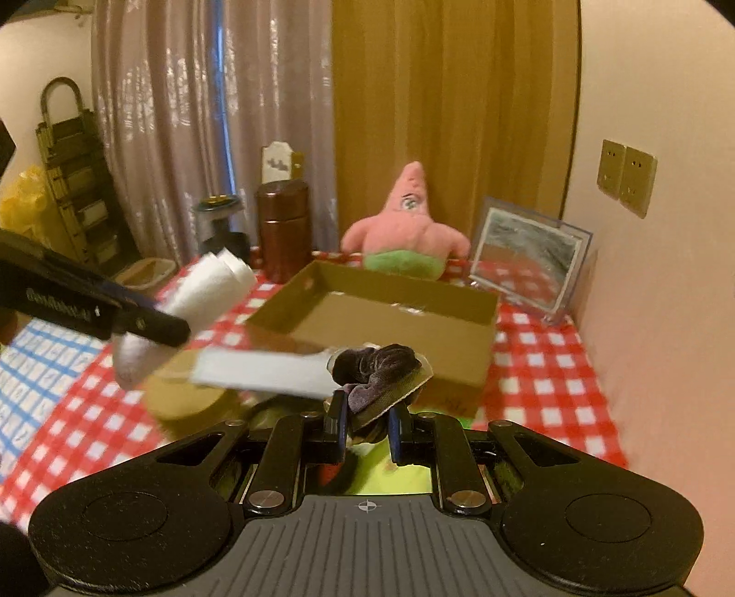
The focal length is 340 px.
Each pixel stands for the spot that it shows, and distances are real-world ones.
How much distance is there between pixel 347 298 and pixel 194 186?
1.547 meters

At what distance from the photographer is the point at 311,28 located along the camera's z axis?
1.121 meters

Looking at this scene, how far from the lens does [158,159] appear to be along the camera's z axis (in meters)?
1.555

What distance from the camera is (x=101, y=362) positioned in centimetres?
47.6

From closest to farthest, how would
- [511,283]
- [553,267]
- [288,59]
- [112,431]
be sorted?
[112,431] < [553,267] < [511,283] < [288,59]

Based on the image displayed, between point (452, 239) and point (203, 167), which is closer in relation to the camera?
point (452, 239)

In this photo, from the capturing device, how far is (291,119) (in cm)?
138.4

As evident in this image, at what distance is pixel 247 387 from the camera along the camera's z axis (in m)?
0.292

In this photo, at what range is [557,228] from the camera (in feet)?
1.686

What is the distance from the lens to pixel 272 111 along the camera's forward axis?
1365 millimetres

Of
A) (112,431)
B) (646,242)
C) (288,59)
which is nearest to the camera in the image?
(646,242)

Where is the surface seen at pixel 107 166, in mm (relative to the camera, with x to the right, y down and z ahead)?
(-1761, -1025, 1658)

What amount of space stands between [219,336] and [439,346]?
36.5cm

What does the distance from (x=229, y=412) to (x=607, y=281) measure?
0.560 meters

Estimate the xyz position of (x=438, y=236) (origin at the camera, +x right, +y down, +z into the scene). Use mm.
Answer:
(131, -150, 613)

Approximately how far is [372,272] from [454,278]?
19.2 cm

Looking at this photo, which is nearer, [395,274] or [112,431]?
[112,431]

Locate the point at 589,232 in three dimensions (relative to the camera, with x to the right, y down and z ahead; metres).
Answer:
(0.373, -0.144, 0.475)

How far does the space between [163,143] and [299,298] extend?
5.520ft

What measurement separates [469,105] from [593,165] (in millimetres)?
267

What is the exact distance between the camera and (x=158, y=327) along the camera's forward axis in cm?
15.7

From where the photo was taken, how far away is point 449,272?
2.322ft
